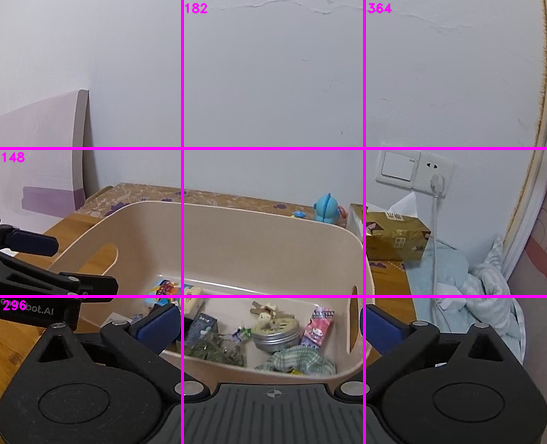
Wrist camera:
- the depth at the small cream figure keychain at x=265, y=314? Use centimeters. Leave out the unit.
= 32.7
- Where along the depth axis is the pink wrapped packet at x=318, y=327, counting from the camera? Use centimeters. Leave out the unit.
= 29.8
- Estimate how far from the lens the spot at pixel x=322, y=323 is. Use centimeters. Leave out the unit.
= 30.4
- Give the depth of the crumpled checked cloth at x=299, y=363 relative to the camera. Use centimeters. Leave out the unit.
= 23.0
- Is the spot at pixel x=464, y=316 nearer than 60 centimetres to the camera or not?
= Yep.
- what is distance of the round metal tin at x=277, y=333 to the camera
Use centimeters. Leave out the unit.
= 28.6
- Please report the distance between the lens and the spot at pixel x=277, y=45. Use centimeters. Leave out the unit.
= 50.4
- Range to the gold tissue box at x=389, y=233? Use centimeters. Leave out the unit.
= 44.2
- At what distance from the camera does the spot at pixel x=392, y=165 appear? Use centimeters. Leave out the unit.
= 56.1
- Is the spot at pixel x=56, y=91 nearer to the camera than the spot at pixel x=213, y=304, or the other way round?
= spot at pixel x=213, y=304
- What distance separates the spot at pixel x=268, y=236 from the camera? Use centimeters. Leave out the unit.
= 33.8
